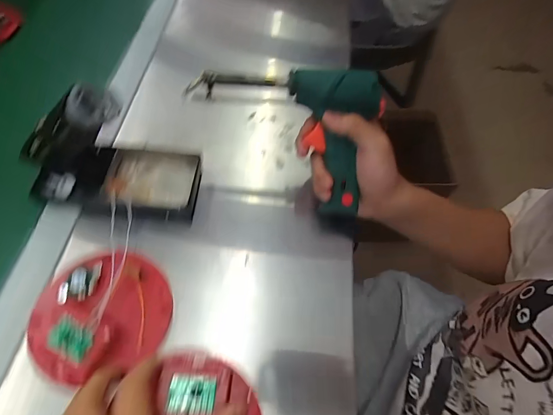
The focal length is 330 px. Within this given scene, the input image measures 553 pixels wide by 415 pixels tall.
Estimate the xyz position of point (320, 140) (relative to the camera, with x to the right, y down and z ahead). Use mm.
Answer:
(45, -68, 338)

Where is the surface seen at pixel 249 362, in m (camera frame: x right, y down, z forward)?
(-0.048, 0.273, 0.583)

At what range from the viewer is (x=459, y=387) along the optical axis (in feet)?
1.099

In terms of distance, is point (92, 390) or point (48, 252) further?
point (48, 252)

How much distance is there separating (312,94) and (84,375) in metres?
0.321

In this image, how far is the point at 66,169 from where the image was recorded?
36.8 cm

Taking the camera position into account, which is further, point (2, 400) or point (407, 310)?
point (407, 310)

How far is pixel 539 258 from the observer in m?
0.342

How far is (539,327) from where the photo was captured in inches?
10.06

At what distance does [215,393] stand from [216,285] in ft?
0.991

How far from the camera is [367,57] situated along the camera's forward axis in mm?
987

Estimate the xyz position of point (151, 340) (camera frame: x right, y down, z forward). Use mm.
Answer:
(-113, 120, 302)

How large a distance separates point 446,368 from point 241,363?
34.2 cm

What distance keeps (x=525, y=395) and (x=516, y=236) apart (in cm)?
19.6

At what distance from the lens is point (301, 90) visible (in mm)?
331

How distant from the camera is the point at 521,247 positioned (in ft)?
1.236

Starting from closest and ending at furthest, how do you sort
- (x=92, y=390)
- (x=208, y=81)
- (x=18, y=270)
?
(x=92, y=390) → (x=208, y=81) → (x=18, y=270)

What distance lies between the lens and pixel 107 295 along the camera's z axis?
0.292 metres

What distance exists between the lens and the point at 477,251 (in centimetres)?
40.5

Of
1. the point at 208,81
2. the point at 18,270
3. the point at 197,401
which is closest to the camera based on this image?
the point at 197,401

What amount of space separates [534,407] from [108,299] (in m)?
0.342

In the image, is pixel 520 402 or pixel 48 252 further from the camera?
pixel 48 252

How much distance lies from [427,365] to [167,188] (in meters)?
0.361
